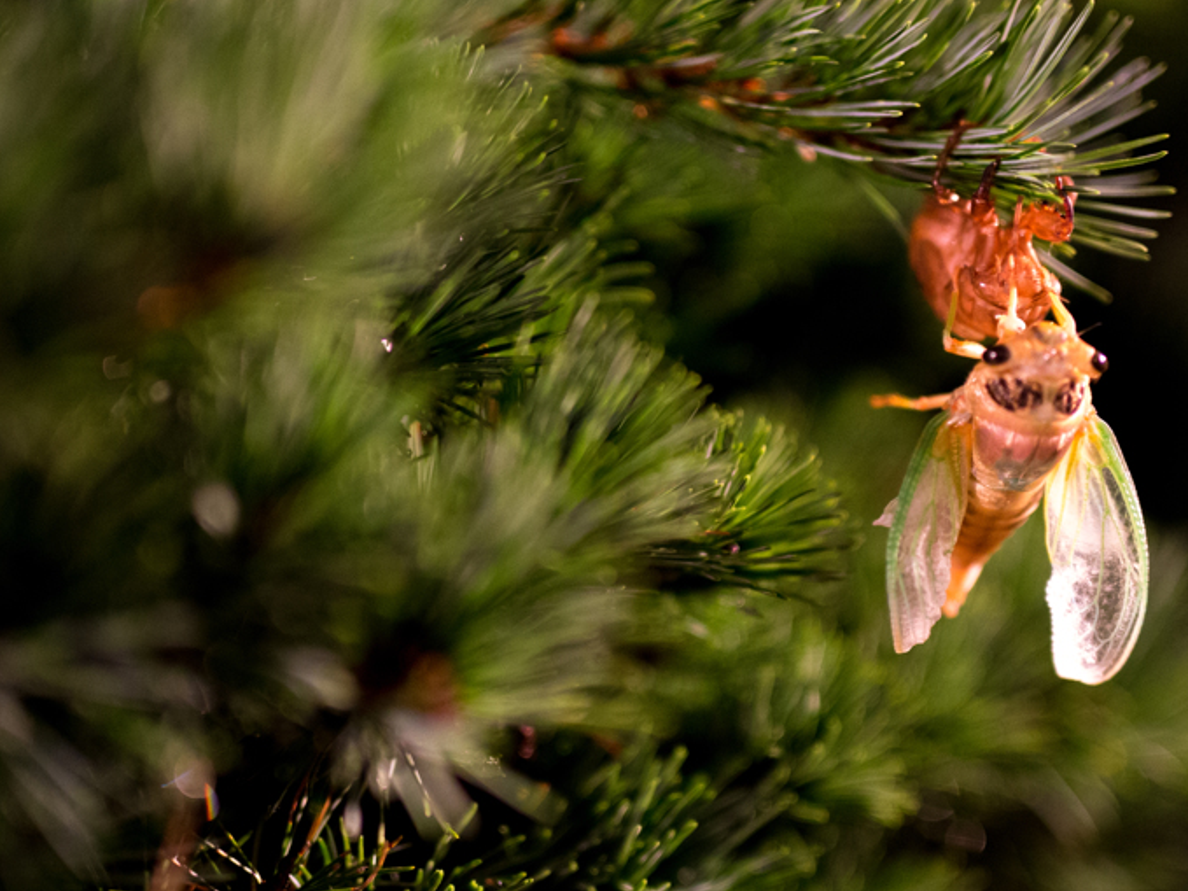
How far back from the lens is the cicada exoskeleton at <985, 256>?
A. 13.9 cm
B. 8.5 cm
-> A
